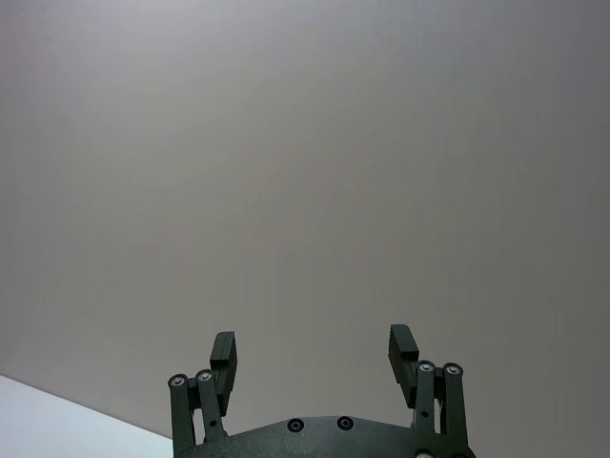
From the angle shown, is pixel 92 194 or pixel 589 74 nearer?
pixel 589 74

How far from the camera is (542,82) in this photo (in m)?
0.305

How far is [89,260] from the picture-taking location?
57.5 centimetres

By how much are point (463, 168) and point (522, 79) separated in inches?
3.33

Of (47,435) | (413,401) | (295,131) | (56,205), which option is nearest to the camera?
(413,401)

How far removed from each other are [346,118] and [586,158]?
0.210m

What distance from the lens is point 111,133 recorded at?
0.547 meters

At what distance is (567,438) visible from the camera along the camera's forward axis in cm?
30.4

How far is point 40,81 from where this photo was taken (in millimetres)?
625

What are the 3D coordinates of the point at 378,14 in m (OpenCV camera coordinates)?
(0.075, -0.211, 0.367)

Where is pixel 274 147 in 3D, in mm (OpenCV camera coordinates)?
(-31, -93, 425)

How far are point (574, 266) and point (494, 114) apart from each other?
0.464 ft

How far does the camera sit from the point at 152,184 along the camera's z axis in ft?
1.678

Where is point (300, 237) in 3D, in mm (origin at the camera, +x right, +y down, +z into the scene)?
(-2, 8, 413)

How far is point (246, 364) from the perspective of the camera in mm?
449

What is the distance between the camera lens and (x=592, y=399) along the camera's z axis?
295 millimetres

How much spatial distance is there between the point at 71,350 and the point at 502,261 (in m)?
0.634

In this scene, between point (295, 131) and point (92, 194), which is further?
point (92, 194)

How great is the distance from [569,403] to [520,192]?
0.578 feet

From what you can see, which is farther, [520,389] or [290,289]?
[290,289]

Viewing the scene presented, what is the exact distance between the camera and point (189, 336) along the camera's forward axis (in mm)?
488

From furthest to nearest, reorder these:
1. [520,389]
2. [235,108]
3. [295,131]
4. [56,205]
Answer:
[56,205] > [235,108] > [295,131] > [520,389]

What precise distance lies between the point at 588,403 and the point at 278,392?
11.48 inches
